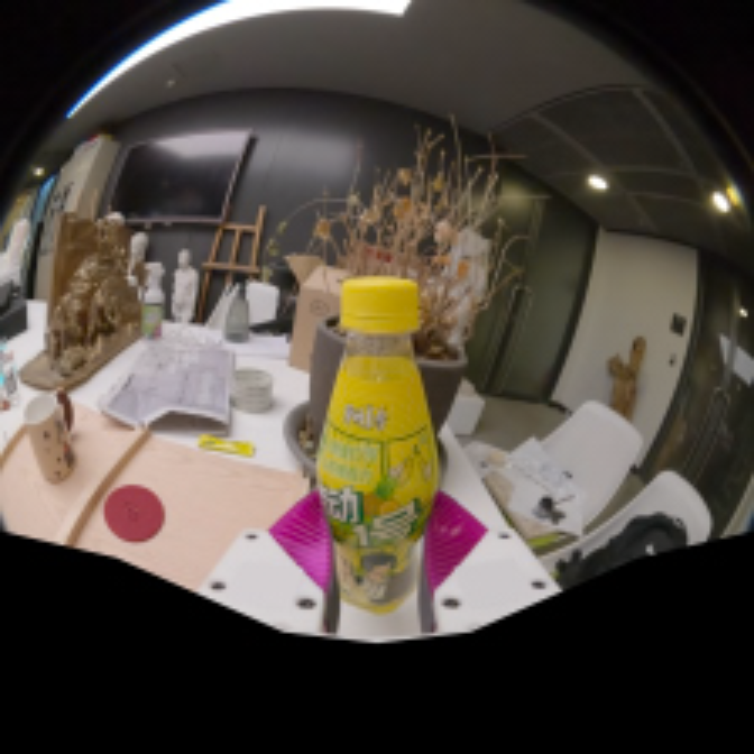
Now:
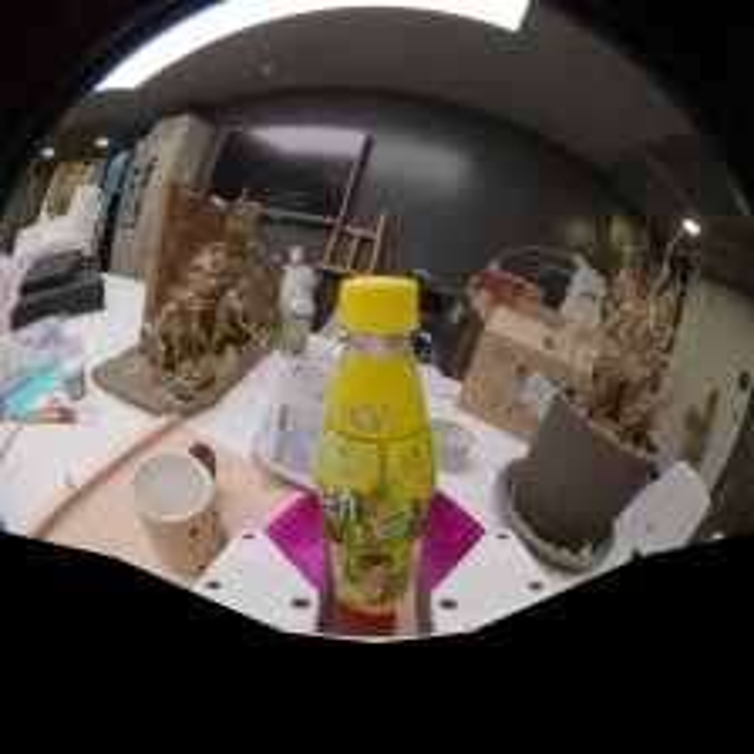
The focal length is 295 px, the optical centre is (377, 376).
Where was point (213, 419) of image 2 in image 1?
[84, 390]
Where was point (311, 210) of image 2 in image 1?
[197, 212]
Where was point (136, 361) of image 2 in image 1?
[42, 359]
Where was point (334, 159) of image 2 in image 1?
[219, 161]
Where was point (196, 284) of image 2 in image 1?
[76, 290]
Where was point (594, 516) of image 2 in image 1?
hidden
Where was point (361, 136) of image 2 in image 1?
[244, 135]
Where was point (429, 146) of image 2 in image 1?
[309, 137]
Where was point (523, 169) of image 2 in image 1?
[404, 148]
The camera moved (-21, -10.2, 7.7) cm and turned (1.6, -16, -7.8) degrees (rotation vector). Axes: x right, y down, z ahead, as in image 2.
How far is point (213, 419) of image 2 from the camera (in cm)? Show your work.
Same point in image 1: (84, 390)
Lens distortion: too large to triangulate
Depth by eye ≈ 43.1 cm
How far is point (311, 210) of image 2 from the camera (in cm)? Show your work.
Same point in image 1: (197, 212)
Lens distortion: too large to triangulate
Depth by eye ≈ 209.3 cm
